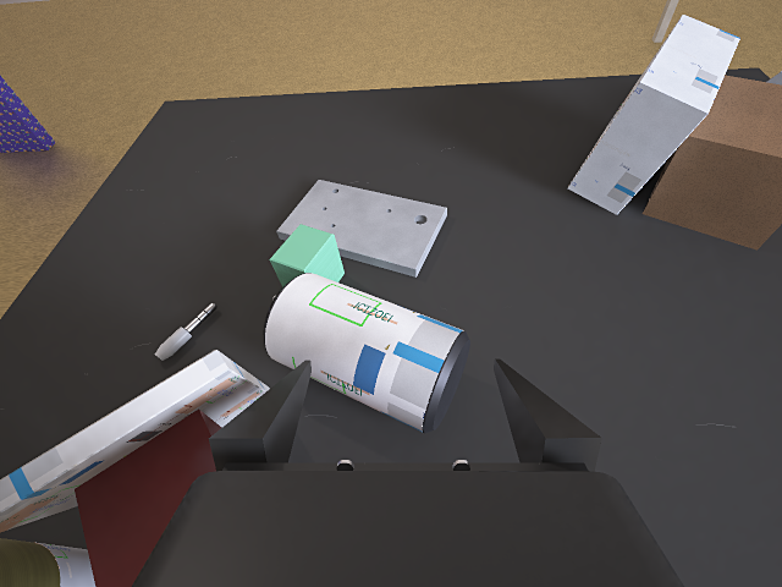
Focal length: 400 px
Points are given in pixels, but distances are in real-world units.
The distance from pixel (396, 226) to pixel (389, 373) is 0.174 metres.
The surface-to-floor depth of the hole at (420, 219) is 0.007 metres.
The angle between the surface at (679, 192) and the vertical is 0°.
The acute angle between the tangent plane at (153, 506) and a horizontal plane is 0°.
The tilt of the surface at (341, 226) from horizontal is 1°.
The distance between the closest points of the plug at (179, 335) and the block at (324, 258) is 0.057 metres.
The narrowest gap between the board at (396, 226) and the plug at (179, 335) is 0.088 metres.
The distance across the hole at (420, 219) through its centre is 0.012 metres.
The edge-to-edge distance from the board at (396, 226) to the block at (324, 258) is 0.016 metres.
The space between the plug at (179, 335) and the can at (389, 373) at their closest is 0.081 metres.
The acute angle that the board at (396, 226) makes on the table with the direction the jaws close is 23°.
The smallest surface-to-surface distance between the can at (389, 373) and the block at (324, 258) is 0.004 metres.
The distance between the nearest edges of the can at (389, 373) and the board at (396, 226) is 0.057 metres.
